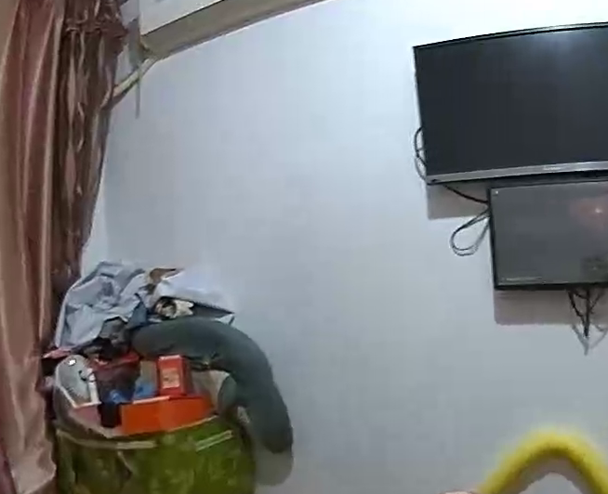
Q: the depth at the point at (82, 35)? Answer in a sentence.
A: From the lens, the point at (82, 35) is about 7.2 ft away.
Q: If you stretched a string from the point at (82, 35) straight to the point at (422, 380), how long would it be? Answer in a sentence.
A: In the real scene, the point at (82, 35) and the point at (422, 380) are separated by 6.3 ft, point to point.
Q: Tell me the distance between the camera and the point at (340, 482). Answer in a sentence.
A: In this image, the depth of the point at (340, 482) is roughly 5.8 ft.
